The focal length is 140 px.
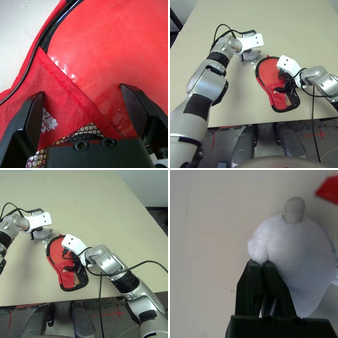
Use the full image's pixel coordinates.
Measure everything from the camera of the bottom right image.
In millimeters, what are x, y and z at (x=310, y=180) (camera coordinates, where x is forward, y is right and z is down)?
(148, 59, -77)

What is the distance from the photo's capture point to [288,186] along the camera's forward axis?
16.2cm

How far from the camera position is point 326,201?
14.0 cm

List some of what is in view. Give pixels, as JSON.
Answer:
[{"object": "pom-pom", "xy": [301, 261]}]

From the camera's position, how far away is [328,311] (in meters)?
0.151

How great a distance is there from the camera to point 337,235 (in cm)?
13.7

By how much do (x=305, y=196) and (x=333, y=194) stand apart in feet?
0.088

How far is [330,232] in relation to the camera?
0.141m

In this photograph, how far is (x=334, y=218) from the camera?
13.7 centimetres

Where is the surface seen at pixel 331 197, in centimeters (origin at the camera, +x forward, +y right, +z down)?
(13.8, 7.5, -5.5)

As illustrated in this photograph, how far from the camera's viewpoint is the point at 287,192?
16.4 centimetres

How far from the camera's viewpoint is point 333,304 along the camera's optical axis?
148mm

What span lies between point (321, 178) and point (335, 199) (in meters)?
0.026

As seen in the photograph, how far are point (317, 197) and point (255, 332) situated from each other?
0.466 feet

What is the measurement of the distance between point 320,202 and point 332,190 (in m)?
0.014
